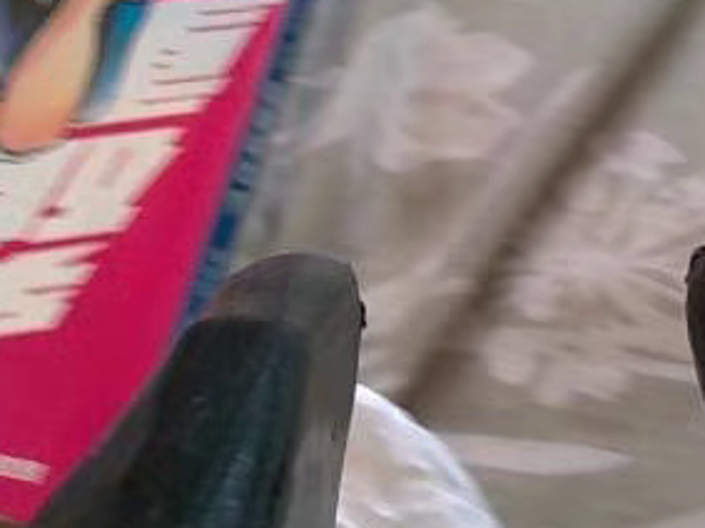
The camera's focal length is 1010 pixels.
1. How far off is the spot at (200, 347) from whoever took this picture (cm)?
The depth is 8 centimeters.
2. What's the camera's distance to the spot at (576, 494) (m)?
The spot at (576, 494) sits about 0.18 meters away.
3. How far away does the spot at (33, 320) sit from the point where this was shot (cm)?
Its depth is about 18 centimeters.
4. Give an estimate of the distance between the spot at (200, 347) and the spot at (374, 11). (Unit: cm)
About 16 centimeters, straight-line.
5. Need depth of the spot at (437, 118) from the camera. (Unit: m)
Its depth is about 0.21 meters.
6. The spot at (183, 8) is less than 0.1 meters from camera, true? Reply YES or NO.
NO.
